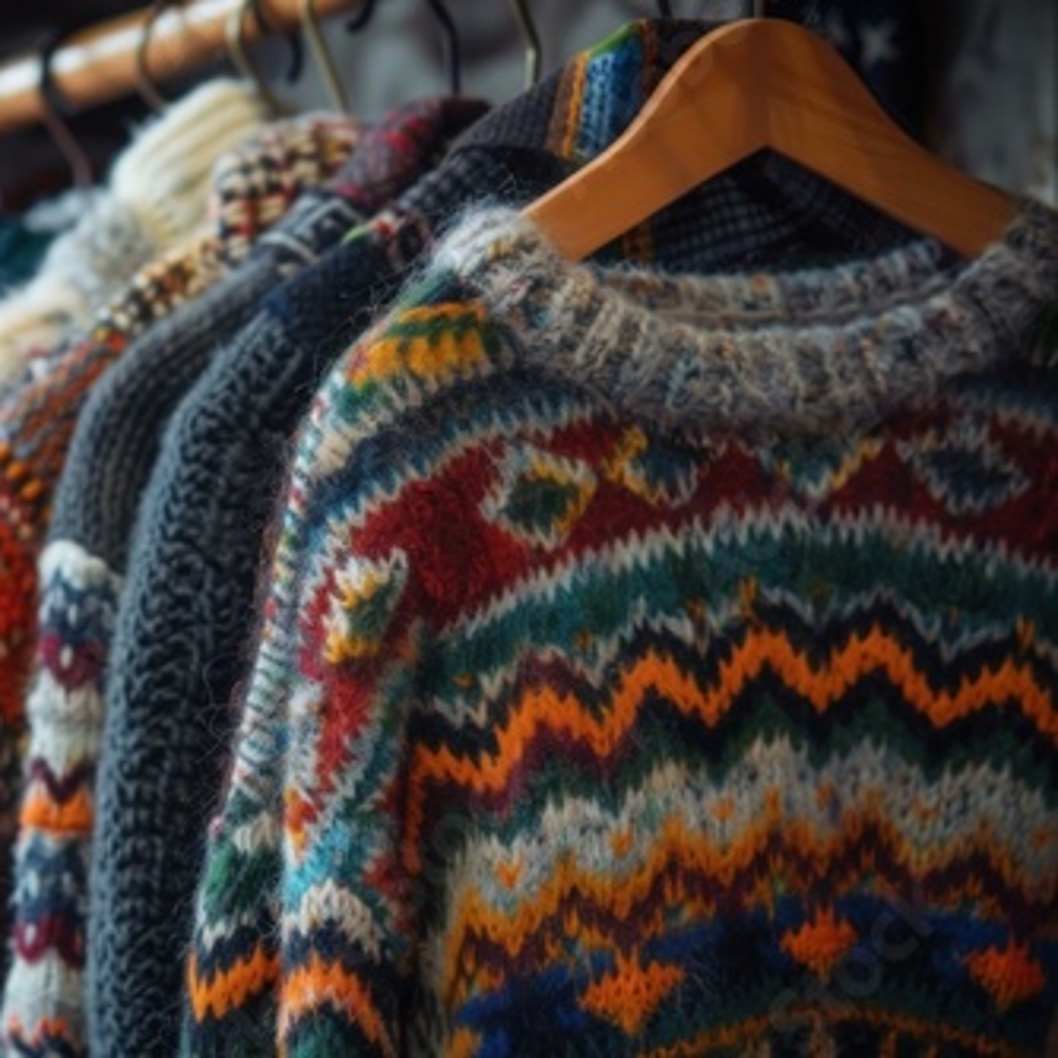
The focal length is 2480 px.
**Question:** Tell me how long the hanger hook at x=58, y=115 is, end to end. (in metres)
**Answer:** approx. 0.094 metres

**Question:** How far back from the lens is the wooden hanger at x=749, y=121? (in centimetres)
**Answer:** approx. 112.1 centimetres

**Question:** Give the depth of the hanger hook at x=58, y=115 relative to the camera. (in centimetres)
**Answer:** approx. 153.2 centimetres

